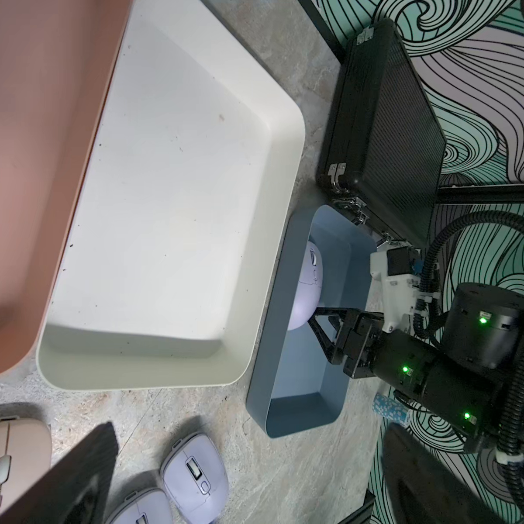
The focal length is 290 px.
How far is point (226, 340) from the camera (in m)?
0.318
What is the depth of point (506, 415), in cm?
22.0
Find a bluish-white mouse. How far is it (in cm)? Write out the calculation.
Position in the image: (193, 472)
Endpoints: (167, 494), (224, 468)
Apparent size = √((224 − 167)² + (494 − 468)²) = 63 px
Real size ≈ 5.9 cm
Distance = focal length × real size / apparent size = 290 × 5.9 / 63 = 27.2 cm
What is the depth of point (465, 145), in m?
0.580
